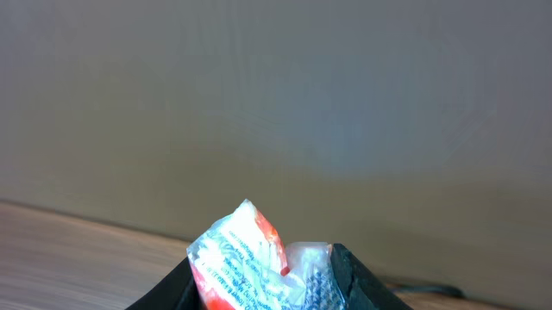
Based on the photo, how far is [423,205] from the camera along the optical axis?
0.670 feet

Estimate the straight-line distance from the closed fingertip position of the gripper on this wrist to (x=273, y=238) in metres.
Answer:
0.016

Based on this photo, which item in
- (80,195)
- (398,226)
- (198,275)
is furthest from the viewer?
(80,195)

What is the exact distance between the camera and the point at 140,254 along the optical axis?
31.4cm

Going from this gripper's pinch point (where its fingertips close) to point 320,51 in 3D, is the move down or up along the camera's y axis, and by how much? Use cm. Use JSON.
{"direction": "up", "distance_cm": 9.3}

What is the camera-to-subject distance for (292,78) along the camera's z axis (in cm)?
17.2

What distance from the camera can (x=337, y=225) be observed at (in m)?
0.243

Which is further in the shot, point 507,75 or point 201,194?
point 201,194

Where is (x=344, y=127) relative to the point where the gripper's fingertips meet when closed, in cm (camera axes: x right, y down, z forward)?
(4.7, -5.3, 8.9)

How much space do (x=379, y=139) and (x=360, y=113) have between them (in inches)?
0.90

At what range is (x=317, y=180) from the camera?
0.218 metres

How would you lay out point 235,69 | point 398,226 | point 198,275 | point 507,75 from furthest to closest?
point 398,226
point 235,69
point 507,75
point 198,275

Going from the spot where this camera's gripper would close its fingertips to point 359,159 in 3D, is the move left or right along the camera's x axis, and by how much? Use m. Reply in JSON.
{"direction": "right", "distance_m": 0.060}

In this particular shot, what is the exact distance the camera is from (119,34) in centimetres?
18.7

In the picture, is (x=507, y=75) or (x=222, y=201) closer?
(x=507, y=75)

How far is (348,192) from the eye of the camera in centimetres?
21.7

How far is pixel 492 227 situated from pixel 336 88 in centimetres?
15.4

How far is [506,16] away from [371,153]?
98 millimetres

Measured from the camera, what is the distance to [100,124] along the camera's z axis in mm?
250

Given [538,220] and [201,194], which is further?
[201,194]

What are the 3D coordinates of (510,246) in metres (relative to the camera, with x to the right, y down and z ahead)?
(0.175, 0.069, 0.205)

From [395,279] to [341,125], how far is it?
17.7cm

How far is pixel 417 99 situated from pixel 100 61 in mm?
219

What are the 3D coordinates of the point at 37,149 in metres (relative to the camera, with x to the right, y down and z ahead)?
(-0.259, -0.005, 0.304)

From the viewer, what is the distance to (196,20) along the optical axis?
166 mm

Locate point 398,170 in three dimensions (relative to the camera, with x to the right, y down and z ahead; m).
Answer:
(0.086, 0.012, 0.192)

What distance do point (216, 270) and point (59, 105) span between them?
0.262 m
